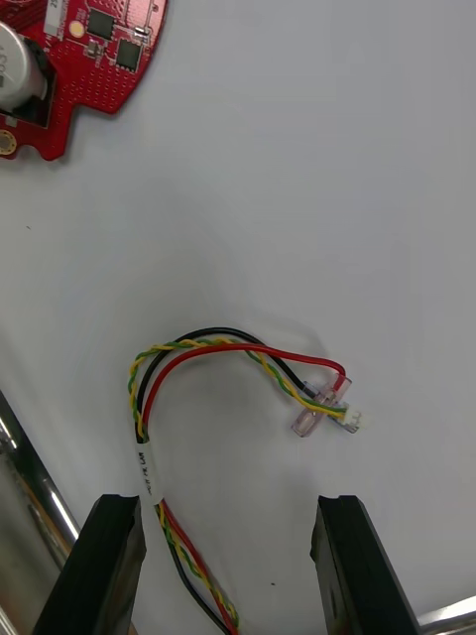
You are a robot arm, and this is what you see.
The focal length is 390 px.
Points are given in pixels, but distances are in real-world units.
dist the spot at pixel column 366, row 160 to the spot at pixel column 68, row 255: 8.9cm.
the spot at pixel column 388, row 274 distance from viewpoint: 11.7cm.
the spot at pixel column 18, row 512 z-depth: 12.1cm.
d(the spot at pixel column 388, row 274, the spot at pixel column 95, row 491): 12.0cm.
the spot at pixel column 95, row 491 z-depth: 13.4cm.
camera-to-spot at pixel column 68, row 255 distance: 11.4cm.
the spot at pixel column 18, row 512 distance from the spot at pixel column 416, row 143: 16.1cm.
